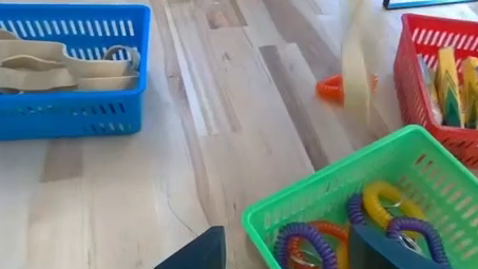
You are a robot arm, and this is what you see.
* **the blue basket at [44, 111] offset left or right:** 17.0 centimetres left
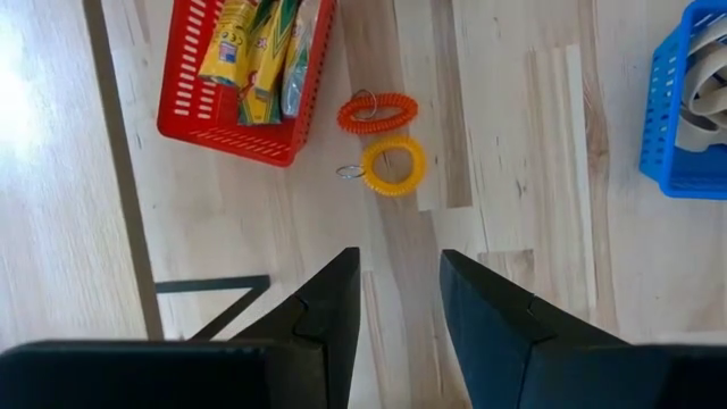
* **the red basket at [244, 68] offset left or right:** 10.2 centimetres left
